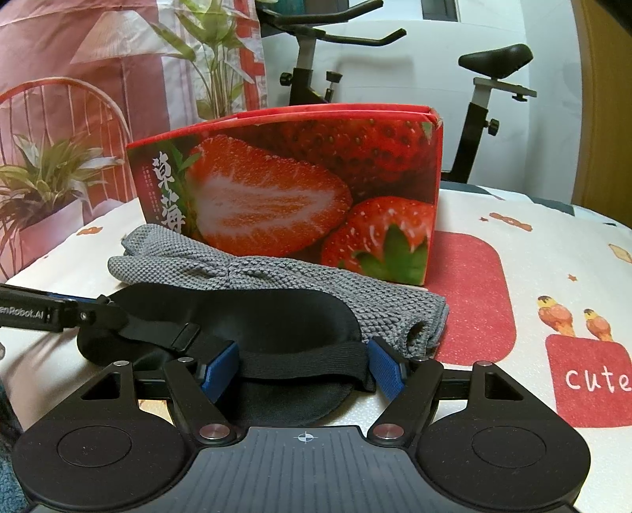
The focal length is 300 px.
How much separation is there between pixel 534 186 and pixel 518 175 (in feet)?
0.544

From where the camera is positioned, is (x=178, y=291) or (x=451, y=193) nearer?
(x=178, y=291)

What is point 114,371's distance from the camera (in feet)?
0.266

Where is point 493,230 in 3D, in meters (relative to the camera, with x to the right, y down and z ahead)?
(0.213, -0.050, 0.279)

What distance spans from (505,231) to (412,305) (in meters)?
0.209

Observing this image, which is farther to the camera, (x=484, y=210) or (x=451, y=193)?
(x=451, y=193)

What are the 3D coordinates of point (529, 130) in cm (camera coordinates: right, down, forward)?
(83.7, -53.8, 75.0)

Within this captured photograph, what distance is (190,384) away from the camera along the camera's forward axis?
81 mm

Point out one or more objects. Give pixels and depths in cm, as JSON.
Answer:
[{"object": "black eye mask", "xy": [245, 316], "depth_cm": 17.1}, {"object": "exercise bike", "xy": [486, 103], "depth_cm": 61.7}, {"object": "folded grey knit cloth", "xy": [277, 276], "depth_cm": 19.8}, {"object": "red strawberry box", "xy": [292, 193], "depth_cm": 21.1}]

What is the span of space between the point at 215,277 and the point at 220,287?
1.4cm

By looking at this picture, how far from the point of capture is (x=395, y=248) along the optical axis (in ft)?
0.668

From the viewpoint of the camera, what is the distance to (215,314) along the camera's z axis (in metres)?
0.178

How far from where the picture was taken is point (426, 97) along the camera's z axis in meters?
0.895

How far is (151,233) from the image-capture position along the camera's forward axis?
0.849 ft

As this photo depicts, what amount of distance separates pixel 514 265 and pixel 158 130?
2.196 ft

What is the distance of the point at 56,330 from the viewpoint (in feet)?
0.429

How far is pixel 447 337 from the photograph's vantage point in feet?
0.552

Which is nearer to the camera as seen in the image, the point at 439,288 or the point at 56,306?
the point at 56,306
